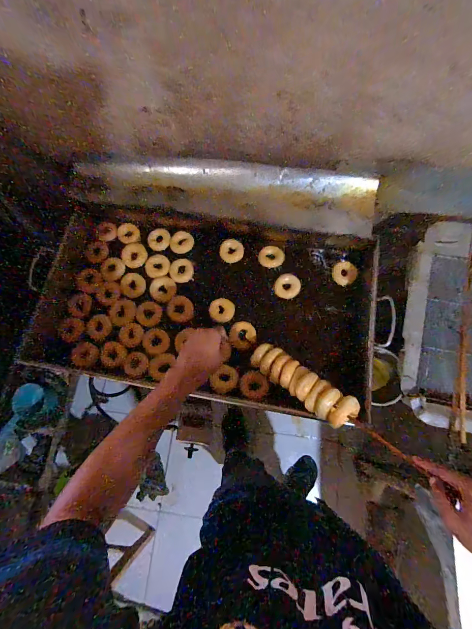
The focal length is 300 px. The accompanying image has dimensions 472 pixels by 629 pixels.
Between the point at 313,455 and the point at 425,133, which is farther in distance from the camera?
the point at 313,455

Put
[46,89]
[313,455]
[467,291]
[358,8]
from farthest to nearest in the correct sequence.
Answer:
[313,455] → [467,291] → [46,89] → [358,8]

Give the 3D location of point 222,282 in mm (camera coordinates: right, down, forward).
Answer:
(-42, -95, 885)

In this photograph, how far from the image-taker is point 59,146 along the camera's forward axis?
0.728 m

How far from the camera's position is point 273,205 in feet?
2.689

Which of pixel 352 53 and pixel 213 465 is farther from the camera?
pixel 213 465

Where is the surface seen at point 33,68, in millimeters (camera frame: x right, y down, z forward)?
(-419, -511, 617)

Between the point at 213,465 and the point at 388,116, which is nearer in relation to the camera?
the point at 388,116

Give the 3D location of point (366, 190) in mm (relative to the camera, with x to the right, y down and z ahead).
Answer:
(338, -322, 771)

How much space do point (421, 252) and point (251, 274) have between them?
0.440 metres

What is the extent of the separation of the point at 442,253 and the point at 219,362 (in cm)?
68.9

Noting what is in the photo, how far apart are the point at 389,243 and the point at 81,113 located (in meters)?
0.818

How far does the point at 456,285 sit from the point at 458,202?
0.709 feet

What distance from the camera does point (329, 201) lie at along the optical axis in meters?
0.796

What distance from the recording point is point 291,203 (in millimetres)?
813

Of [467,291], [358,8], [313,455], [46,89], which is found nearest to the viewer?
[358,8]

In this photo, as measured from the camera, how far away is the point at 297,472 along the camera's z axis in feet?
4.655

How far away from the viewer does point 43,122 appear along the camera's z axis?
2.237 ft

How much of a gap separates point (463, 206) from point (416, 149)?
193mm

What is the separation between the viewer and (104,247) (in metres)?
0.855

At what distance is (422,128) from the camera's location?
2.244ft

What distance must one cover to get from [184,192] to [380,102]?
1.690 feet

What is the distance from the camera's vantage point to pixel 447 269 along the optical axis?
823mm
